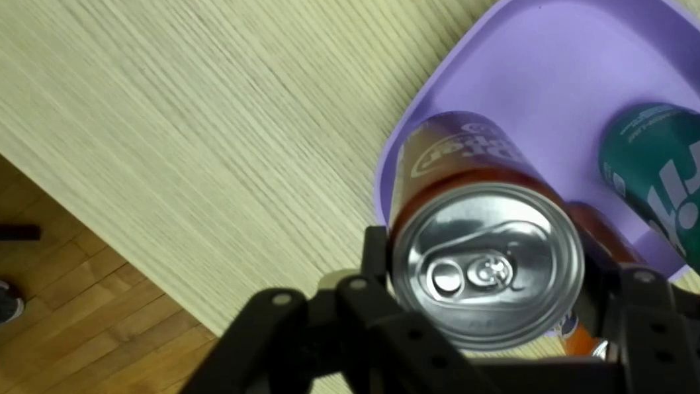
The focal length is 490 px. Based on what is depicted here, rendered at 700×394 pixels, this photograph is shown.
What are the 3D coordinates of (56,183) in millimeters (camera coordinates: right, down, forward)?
(-177, -8, 307)

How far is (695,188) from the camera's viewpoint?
189mm

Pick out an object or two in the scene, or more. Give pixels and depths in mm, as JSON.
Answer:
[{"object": "purple tray", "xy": [577, 59], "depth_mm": 246}, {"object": "green Sprite can", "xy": [697, 171], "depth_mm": 192}, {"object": "Dr Pepper can", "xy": [485, 231], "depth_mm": 134}]

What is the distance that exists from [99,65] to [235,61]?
2.96 inches

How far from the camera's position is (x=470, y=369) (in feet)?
0.28

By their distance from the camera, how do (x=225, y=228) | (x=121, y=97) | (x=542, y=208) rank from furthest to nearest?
(x=225, y=228), (x=121, y=97), (x=542, y=208)

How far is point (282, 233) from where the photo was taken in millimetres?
311

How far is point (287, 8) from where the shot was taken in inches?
10.06

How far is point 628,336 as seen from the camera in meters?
0.09

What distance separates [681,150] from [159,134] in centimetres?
27.0

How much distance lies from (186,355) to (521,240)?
1.33 m

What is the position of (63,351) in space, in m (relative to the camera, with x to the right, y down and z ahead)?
(-0.760, 0.411, 1.339)

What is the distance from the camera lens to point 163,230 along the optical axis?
0.32 m

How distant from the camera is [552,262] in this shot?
0.439ft

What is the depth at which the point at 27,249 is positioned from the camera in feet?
3.98

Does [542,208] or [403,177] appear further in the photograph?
[403,177]

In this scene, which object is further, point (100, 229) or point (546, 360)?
point (100, 229)

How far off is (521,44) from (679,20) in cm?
7.3
